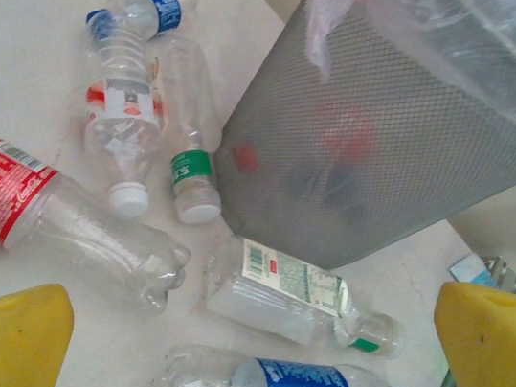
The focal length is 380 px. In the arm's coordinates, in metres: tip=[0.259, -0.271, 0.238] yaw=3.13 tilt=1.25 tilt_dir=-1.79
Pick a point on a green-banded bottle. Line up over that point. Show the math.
Green-banded bottle: pixel (189, 135)
Going straight down, the gripper lands: below the picture
Offset right in the picture ~ 0.028 m
Offset up in the picture ~ 0.226 m
Picture right, in the arm's axes = (cos(yaw), sin(yaw)) = (cos(3.13), sin(3.13)) = (-1.000, 0.012)
Picture up, in the arm's axes = (-sin(yaw), cos(yaw)) = (-0.012, -1.000)
Move = offset right * picture right + offset up * picture up = 0.028 * (-1.000, 0.012) + 0.226 * (-0.012, -1.000) = (-0.031, -0.226) m
Target = tip + move = (0.259, -0.271) + (-0.031, -0.226) = (0.228, -0.497) m
Distance to move = sqrt((-0.031)**2 + (-0.226)**2) = 0.228 m
Already lined up (within 0.02 m)? 0.228 >= 0.02, so no
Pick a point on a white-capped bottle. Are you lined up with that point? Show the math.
White-capped bottle: pixel (122, 125)
Going straight down, the gripper lands: below the picture
Offset right in the picture ~ -0.033 m
Offset up in the picture ~ 0.200 m
Picture right, in the arm's axes = (cos(yaw), sin(yaw)) = (cos(3.13), sin(3.13)) = (-1.000, 0.012)
Picture up, in the arm's axes = (-sin(yaw), cos(yaw)) = (-0.012, -1.000)
Move = offset right * picture right + offset up * picture up = -0.033 * (-1.000, 0.012) + 0.200 * (-0.012, -1.000) = (0.031, -0.200) m
Target = tip + move = (0.259, -0.271) + (0.031, -0.200) = (0.290, -0.471) m
Distance to move = sqrt(0.031**2 + (-0.200)**2) = 0.202 m
Lined up (within 0.02 m)? 0.202 >= 0.02, so no
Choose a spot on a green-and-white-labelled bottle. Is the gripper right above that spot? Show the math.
Green-and-white-labelled bottle: pixel (289, 288)
Going straight down, the gripper lands: below the picture
Offset right in the picture ~ 0.129 m
Offset up in the picture ~ 0.094 m
Picture right, in the arm's axes = (cos(yaw), sin(yaw)) = (cos(3.13), sin(3.13)) = (-1.000, 0.012)
Picture up, in the arm's axes = (-sin(yaw), cos(yaw)) = (-0.012, -1.000)
Move = offset right * picture right + offset up * picture up = 0.129 * (-1.000, 0.012) + 0.094 * (-0.012, -1.000) = (-0.130, -0.092) m
Target = tip + move = (0.259, -0.271) + (-0.130, -0.092) = (0.129, -0.363) m
Distance to move = sqrt((-0.130)**2 + (-0.092)**2) = 0.159 m
Lined up (within 0.02 m)? 0.159 >= 0.02, so no
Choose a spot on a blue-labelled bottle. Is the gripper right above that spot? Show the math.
Blue-labelled bottle: pixel (275, 376)
Going straight down, the gripper lands: below the picture
Offset right in the picture ~ 0.114 m
Offset up in the picture ~ 0.027 m
Picture right, in the arm's axes = (cos(yaw), sin(yaw)) = (cos(3.13), sin(3.13)) = (-1.000, 0.012)
Picture up, in the arm's axes = (-sin(yaw), cos(yaw)) = (-0.012, -1.000)
Move = offset right * picture right + offset up * picture up = 0.114 * (-1.000, 0.012) + 0.027 * (-0.012, -1.000) = (-0.114, -0.026) m
Target = tip + move = (0.259, -0.271) + (-0.114, -0.026) = (0.145, -0.297) m
Distance to move = sqrt((-0.114)**2 + (-0.026)**2) = 0.117 m
Lined up (within 0.02 m)? 0.117 >= 0.02, so no
